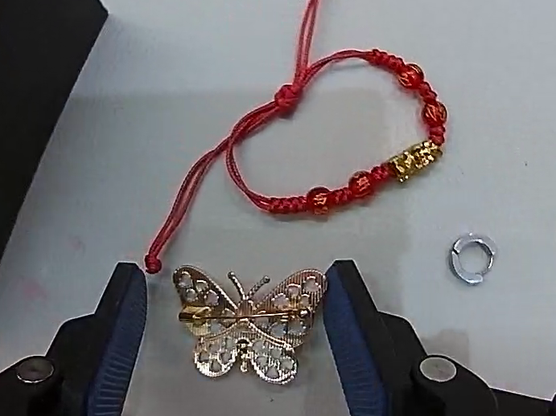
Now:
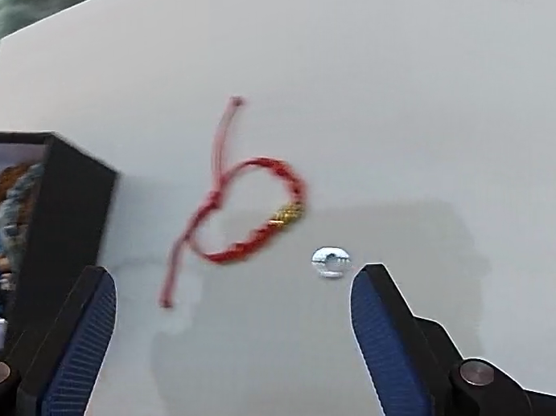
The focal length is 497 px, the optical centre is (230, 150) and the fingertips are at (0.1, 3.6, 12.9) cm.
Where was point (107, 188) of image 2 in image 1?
[91, 26]
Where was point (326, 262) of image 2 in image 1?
[470, 257]
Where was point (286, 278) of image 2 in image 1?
[394, 267]
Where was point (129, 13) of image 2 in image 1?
out of view
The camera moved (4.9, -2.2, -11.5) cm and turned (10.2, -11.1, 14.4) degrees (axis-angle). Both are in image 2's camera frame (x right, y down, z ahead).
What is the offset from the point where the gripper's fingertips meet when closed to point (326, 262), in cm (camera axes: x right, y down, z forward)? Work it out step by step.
Match in image 1: (470, 257)
Lens distortion: significant, but it mostly cancels in the depth
Without the rotation = (470, 257) rotated by (-10.2, 11.1, -14.4) degrees = (655, 285)
Parallax in x = 655 - 326 = 329 px
Pixels from centre = 655 - 230 = 425 px
Depth = (focal length * move right - pixels from centre * move ahead) / parallax = (497 * 4.9 - 425 * (-11.5)) / 329 = (2435.3 - (-4887.5)) / 329 = 7322.8 / 329 = 22.3 cm
Right of the camera ~ 4.5 cm
Down from the camera ~ 5.2 cm
Offset = (right, down, depth) - fingertips = (4.5, 5.2, 22.3) - (0.1, 3.6, 12.9) = (4.4, 1.6, 9.4) cm
Would the fingertips close on that exact spot? no
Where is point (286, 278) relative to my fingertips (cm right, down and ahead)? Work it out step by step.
Match in image 1: (394, 267)
Lens distortion: significant, but it mostly cancels in the depth
Without the rotation = (394, 267) rotated by (-10.2, 11.1, -14.4) degrees = (563, 315)
Parallax in x = 563 - 286 = 277 px
Pixels from centre = 563 - 230 = 333 px
Depth = (focal length * move right - pixels from centre * move ahead) / parallax = (497 * 4.9 - 333 * (-11.5)) / 277 = (2435.3 - (-3829.5)) / 277 = 6264.8 / 277 = 22.6 cm
Right of the camera ~ 2.6 cm
Down from the camera ~ 6.0 cm
Offset = (right, down, depth) - fingertips = (2.6, 6.0, 22.6) - (0.1, 3.6, 12.9) = (2.5, 2.4, 9.7) cm
Would the fingertips close on that exact spot? no
